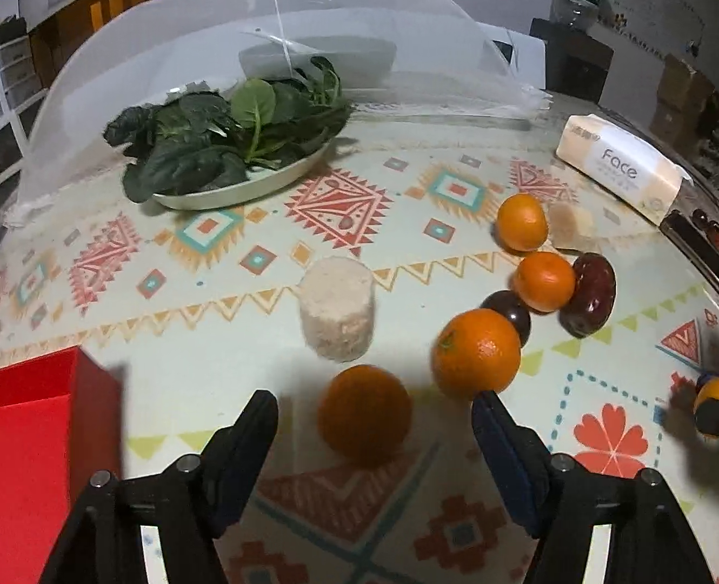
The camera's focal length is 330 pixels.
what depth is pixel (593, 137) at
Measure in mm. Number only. 242
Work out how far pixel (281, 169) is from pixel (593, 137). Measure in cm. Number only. 29.4
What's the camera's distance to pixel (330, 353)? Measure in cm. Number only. 14.1
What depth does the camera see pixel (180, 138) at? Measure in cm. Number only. 18.1
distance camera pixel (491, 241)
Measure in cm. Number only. 19.9
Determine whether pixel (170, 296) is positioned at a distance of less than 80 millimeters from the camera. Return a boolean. false
